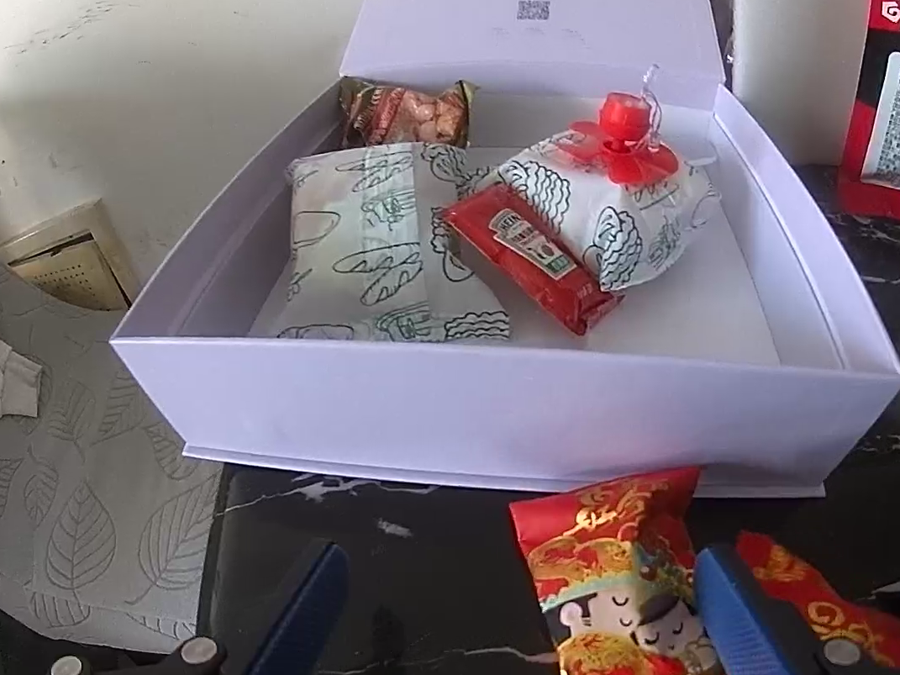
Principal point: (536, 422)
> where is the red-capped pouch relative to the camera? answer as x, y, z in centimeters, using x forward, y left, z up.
(17.6, -3.7, 7.4)
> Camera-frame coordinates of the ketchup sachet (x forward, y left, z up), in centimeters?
(17.8, -0.3, 4.7)
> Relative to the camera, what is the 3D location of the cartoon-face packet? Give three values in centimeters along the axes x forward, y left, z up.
(10.5, -2.0, -4.8)
